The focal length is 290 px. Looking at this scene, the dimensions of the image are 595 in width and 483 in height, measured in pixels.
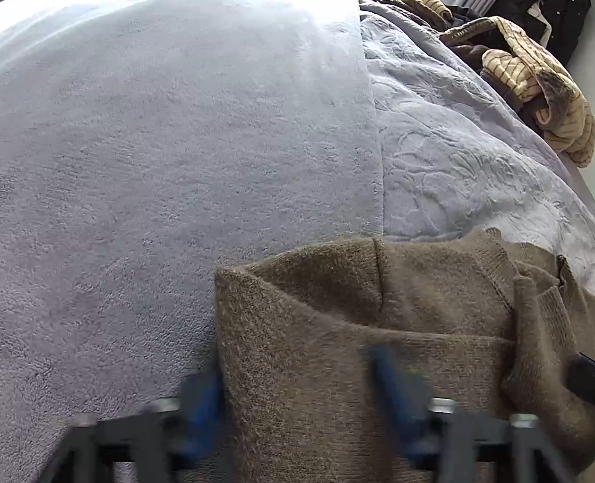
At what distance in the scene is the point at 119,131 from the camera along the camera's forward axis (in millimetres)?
127

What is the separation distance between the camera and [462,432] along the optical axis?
0.054m

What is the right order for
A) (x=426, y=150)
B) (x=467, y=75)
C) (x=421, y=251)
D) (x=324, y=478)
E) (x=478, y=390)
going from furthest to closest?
1. (x=467, y=75)
2. (x=426, y=150)
3. (x=421, y=251)
4. (x=478, y=390)
5. (x=324, y=478)

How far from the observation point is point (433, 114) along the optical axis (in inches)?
9.70

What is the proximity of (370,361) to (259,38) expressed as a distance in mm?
271

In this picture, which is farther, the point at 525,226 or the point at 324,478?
the point at 525,226

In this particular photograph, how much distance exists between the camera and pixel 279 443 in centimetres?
7.8

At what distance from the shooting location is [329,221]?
14.9 cm

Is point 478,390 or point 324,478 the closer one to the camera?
point 324,478

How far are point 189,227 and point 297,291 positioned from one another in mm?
55

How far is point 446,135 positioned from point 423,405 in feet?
0.755

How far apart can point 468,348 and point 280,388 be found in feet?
0.307

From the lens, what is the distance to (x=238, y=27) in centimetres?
22.2

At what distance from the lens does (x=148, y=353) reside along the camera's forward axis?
0.093 metres

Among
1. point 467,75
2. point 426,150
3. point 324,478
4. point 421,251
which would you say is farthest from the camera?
point 467,75

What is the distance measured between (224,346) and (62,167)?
11.8 cm

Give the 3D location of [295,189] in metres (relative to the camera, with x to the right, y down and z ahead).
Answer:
(-0.001, -0.027, 0.151)

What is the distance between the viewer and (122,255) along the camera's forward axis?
0.104 m

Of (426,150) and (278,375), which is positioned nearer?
(278,375)

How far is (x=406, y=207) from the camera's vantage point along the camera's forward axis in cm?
17.4

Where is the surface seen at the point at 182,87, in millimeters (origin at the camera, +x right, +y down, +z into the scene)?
(-72, -100, 157)

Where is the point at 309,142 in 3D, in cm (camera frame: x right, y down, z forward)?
(0.7, -6.1, 17.2)

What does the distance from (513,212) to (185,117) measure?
26.7cm
